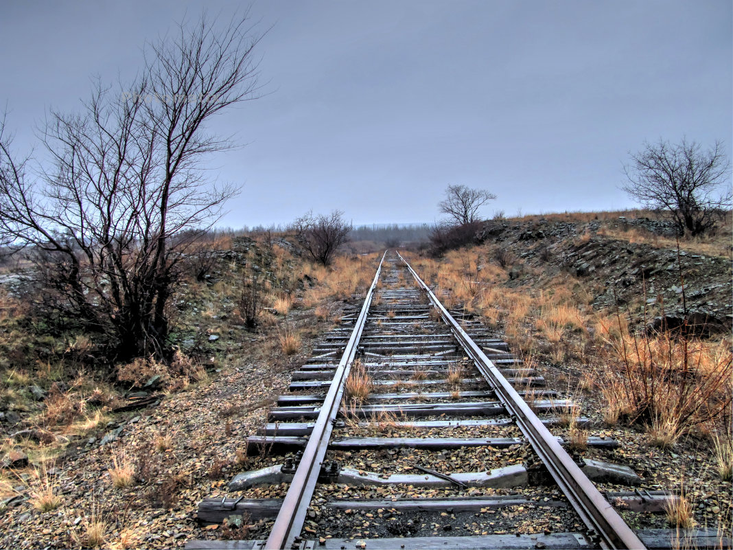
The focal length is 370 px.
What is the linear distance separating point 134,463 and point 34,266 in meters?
5.17

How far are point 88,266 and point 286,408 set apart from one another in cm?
364

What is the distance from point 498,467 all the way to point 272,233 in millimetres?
19575

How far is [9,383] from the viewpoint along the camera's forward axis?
4.54 m

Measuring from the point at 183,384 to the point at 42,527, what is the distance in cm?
254

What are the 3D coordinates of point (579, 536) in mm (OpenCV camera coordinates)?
(1145, 1405, 2012)

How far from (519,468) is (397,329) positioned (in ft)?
13.9

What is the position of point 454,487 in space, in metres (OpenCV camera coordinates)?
(0.59, 1.43, 2.52)

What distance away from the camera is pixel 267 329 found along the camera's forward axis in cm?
789

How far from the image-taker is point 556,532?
207 cm

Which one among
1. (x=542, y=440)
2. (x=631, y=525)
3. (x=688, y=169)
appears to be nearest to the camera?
(x=631, y=525)

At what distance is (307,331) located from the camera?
7117 mm

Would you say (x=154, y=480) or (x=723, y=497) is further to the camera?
(x=154, y=480)

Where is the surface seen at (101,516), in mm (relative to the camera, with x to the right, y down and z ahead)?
(-1761, 1608, 2492)

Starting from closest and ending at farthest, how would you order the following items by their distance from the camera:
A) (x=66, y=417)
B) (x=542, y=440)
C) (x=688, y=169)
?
(x=542, y=440) < (x=66, y=417) < (x=688, y=169)

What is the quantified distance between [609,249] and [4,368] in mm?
12951

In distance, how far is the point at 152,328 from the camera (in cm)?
580

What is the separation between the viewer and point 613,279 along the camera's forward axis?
9.09 meters

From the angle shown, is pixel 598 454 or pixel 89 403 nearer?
pixel 598 454

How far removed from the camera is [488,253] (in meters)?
19.4

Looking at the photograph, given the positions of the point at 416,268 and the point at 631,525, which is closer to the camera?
the point at 631,525

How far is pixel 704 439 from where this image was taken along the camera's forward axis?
3057 mm

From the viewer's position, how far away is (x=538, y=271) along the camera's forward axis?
1259cm
